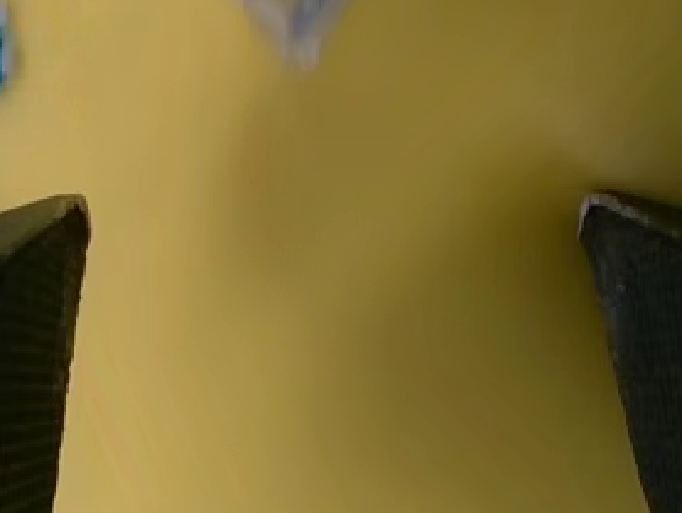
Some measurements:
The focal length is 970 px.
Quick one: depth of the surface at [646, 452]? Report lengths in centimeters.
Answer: 8.5 centimeters
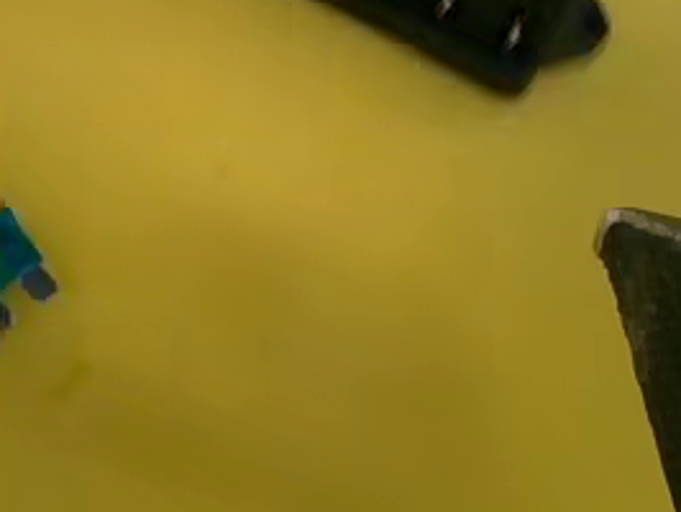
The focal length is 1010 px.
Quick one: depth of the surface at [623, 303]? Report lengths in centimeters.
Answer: 10.6 centimeters
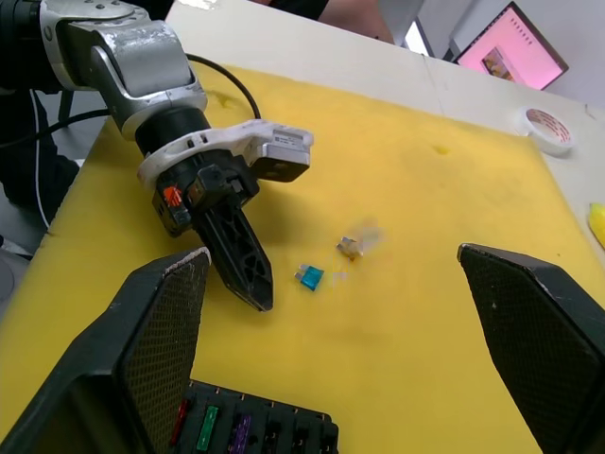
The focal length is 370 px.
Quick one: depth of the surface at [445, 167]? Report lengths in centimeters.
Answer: 41.8 centimeters
